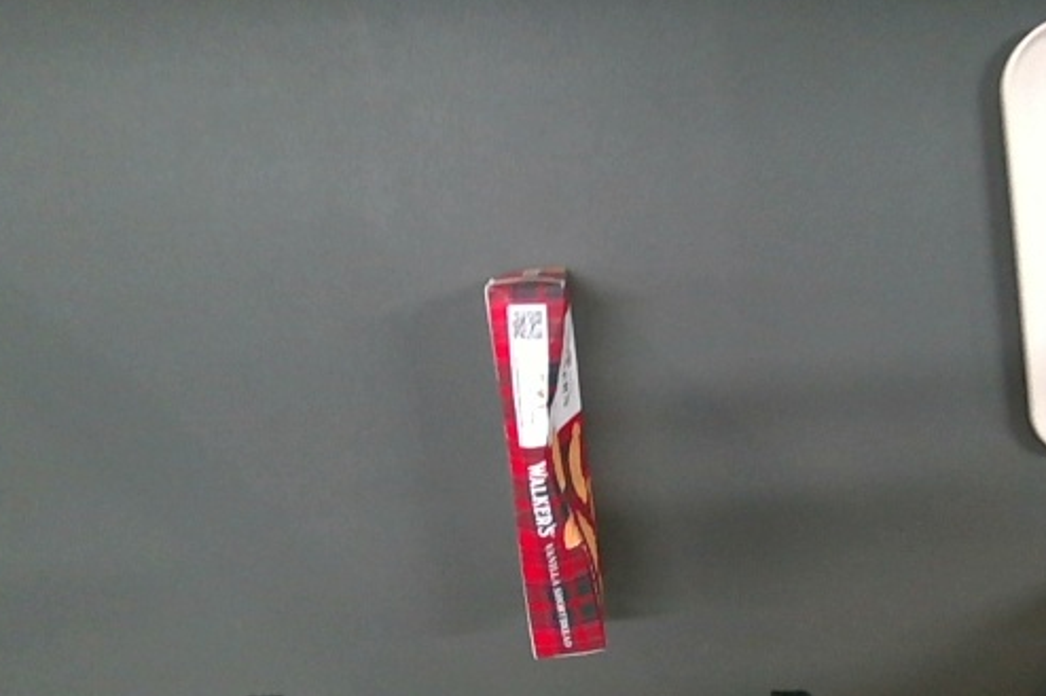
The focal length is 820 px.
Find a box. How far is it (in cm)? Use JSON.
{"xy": [528, 299], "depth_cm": 41.7}
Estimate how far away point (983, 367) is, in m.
0.525
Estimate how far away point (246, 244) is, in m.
0.507
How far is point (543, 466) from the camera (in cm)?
43.0
